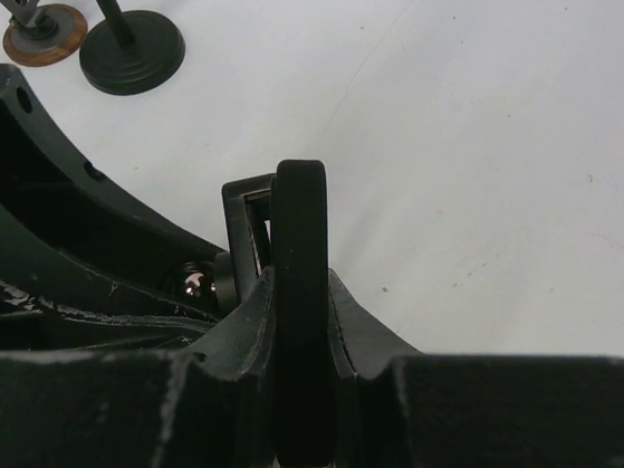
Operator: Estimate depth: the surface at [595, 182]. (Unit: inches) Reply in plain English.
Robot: The camera sees the surface at [595, 182] at a depth of 15.3 inches.
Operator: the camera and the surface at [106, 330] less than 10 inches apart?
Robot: yes
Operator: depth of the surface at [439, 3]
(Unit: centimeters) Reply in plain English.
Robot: The surface at [439, 3] lies at roughly 49.0 centimeters from the camera.
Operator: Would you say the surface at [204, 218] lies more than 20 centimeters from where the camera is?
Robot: yes
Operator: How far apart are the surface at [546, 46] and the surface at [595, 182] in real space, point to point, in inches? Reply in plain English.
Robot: The distance from the surface at [546, 46] to the surface at [595, 182] is 6.6 inches.
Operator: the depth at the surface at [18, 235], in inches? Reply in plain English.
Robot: The distance from the camera to the surface at [18, 235] is 4.4 inches.
